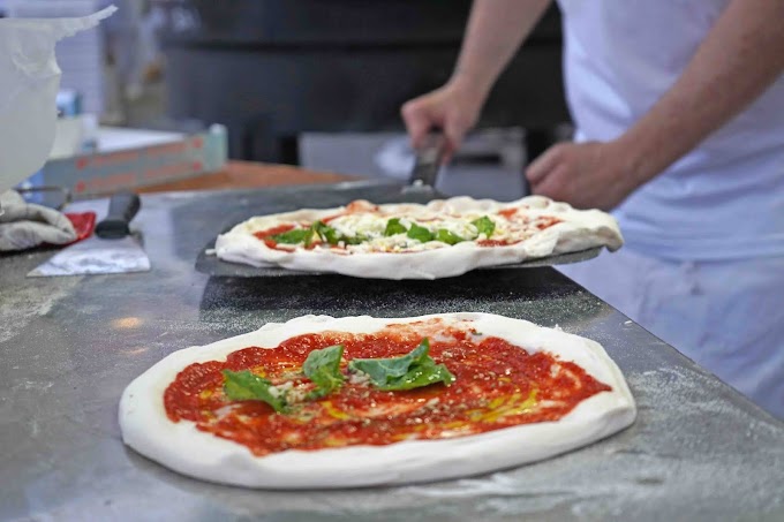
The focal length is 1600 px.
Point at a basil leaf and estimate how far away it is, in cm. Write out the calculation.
Location: (404, 370)
Edge pixels: (351, 370), (447, 370)
Apparent size = 447 - 351 = 96 px
Actual size ≈ 5.6 cm
Depth = focal length · actual size / apparent size = 1600 · 5.6 / 96 = 93.3 cm
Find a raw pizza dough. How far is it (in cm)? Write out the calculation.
Location: (371, 459)
Edge pixels: (122, 431), (631, 403)
Apparent size = √((631 - 122)² + (431 - 403)²) = 510 px
Actual size ≈ 27.3 cm
Depth = focal length · actual size / apparent size = 1600 · 27.3 / 510 = 85.6 cm
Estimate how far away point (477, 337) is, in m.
1.021
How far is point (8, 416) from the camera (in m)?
0.941
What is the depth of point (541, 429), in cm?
86.6
